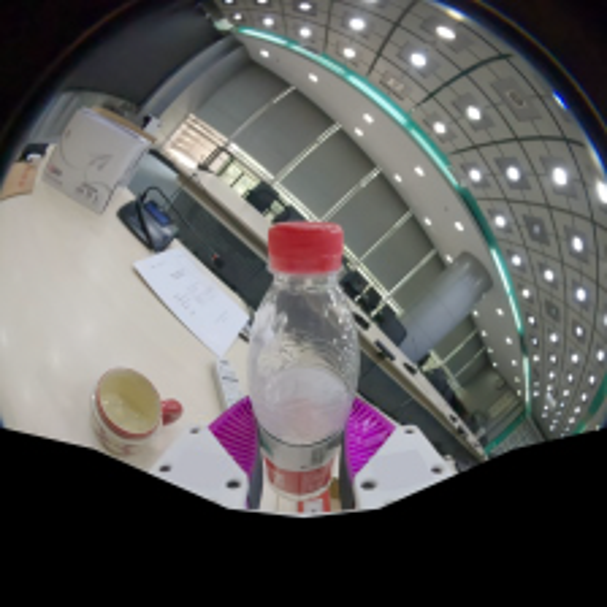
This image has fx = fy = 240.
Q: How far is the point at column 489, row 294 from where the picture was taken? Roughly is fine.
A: approx. 163 in
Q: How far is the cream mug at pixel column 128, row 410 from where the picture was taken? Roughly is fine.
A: approx. 7 in
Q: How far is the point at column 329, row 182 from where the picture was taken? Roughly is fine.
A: approx. 178 in
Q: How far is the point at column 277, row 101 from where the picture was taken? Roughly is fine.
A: approx. 139 in
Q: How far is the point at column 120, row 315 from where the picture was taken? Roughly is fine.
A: approx. 13 in
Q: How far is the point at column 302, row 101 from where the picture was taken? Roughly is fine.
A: approx. 141 in
